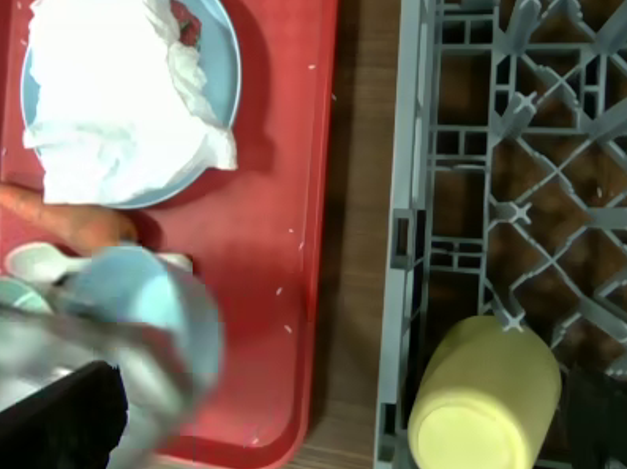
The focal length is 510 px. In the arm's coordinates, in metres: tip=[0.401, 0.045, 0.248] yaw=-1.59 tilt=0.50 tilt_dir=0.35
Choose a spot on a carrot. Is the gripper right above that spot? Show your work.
Carrot: at (60, 213)
Where the gripper would land: (403, 285)
Gap right in the picture ~ -0.256 m
Gap up in the picture ~ 0.035 m
Picture right, in the arm's axes = (cos(yaw), sin(yaw)) = (cos(-1.59), sin(-1.59)) = (-0.019, -1.000)
Picture up, in the arm's axes = (-sin(yaw), cos(yaw)) = (1.000, -0.019)
Move = gap right * picture right + gap up * picture up = -0.256 * (-0.019, -1.000) + 0.035 * (1.000, -0.019) = (0.040, 0.255) m
Target = tip + move = (0.401, 0.045) + (0.040, 0.255) = (0.441, 0.300) m
Distance to move = sqrt(0.040**2 + 0.255**2) = 0.258 m
Lined up (within 0.02 m)? 0.258 >= 0.02, so no
